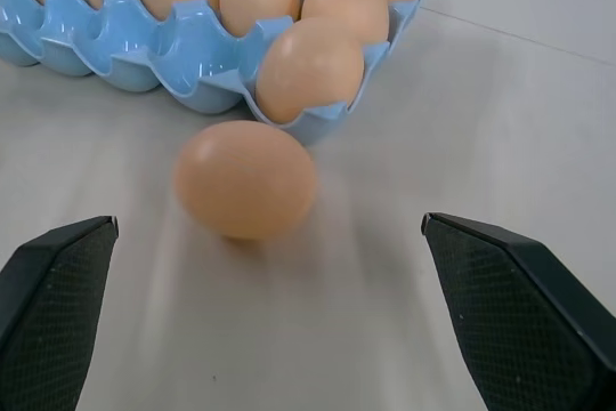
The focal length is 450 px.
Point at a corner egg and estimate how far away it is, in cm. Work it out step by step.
Position in the image: (243, 178)
Opposite edges: (182, 148), (308, 211)
Span in pixels = sqrt((308 - 182)^2 + (211 - 148)^2) = 141 px
Actual span ≈ 4.8 cm
Depth = focal length * actual span / span in pixels = 450 * 4.8 / 141 = 15.3 cm
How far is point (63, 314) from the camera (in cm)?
7.1
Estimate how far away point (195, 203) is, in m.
0.148
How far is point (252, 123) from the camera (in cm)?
15.8
